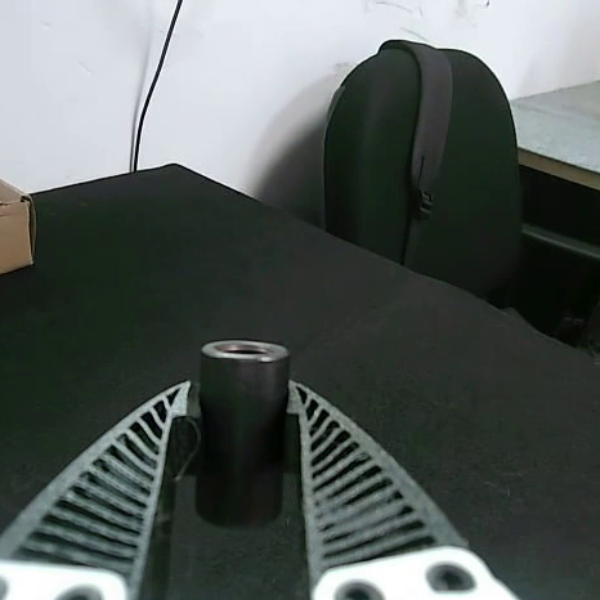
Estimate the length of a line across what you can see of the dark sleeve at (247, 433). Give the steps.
Physical span ≈ 1.9 cm
Edge pixels: (201, 432), (285, 434)
Apparent span = sqrt((285 - 201)^2 + (434 - 432)^2) = 84 px
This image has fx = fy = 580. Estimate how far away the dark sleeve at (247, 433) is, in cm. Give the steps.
Distance = focal length * physical span / apparent span = 580 * 1.9 / 84 = 13.1 cm
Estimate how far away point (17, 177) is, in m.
0.525
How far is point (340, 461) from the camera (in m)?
0.107
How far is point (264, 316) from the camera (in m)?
0.409
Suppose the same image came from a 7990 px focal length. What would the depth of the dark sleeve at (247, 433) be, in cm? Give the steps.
Distance = focal length * physical span / apparent span = 7990 * 1.9 / 84 = 180.7 cm
